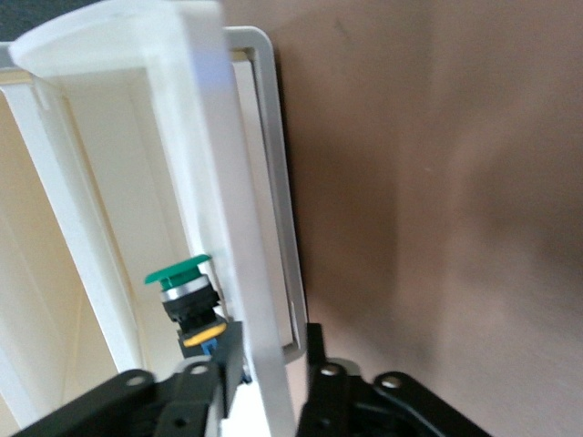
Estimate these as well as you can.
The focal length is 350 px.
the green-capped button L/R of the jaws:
Left
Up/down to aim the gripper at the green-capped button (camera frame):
Up
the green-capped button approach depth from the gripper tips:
3.6 cm
